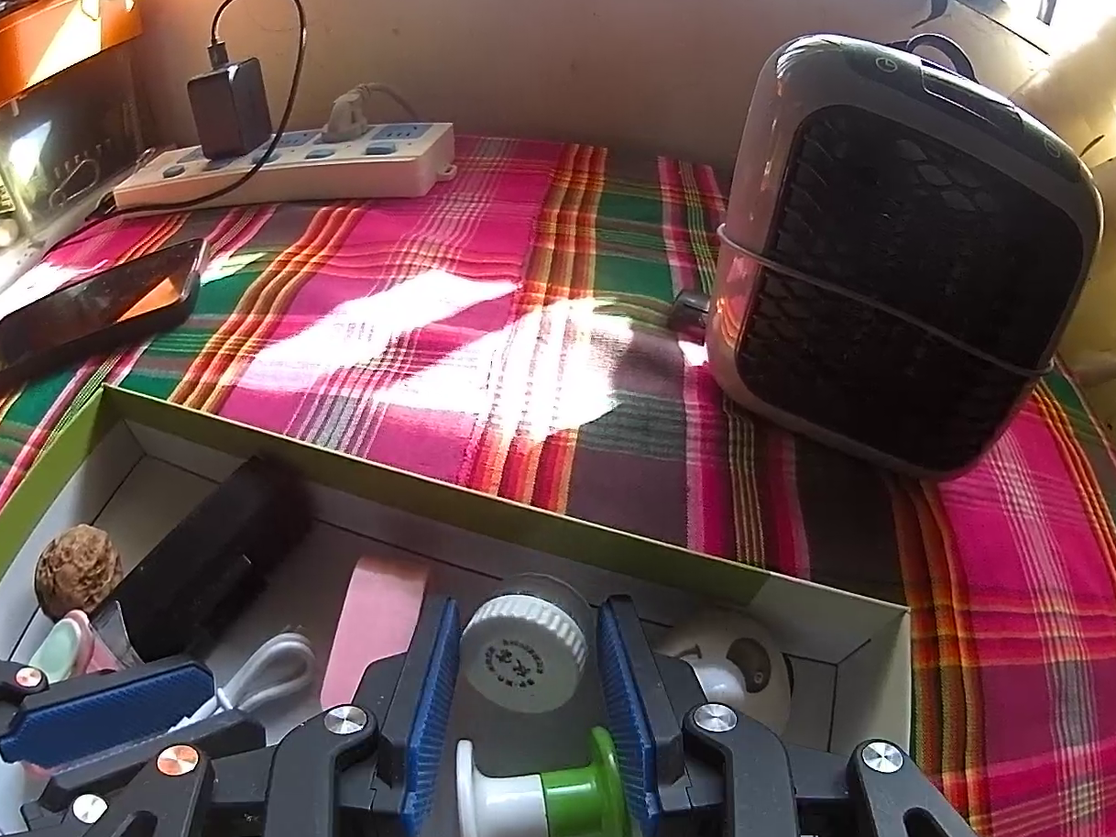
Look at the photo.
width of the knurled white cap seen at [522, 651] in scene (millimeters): 25
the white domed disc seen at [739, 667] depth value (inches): 4.3
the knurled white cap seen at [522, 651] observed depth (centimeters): 10.7
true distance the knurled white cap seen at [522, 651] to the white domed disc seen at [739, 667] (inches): 1.9
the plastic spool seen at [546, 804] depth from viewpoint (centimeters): 9.0
